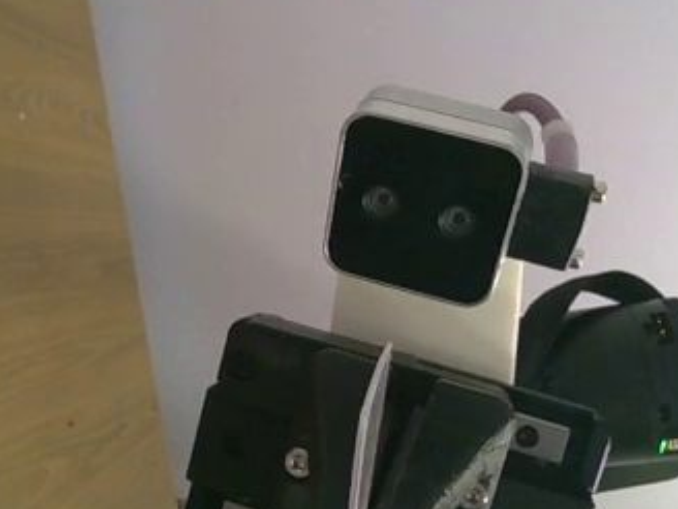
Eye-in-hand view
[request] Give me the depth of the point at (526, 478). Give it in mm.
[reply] 206 millimeters.
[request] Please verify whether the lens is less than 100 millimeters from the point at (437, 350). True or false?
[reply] False.
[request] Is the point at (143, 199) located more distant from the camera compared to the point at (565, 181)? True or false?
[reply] True.
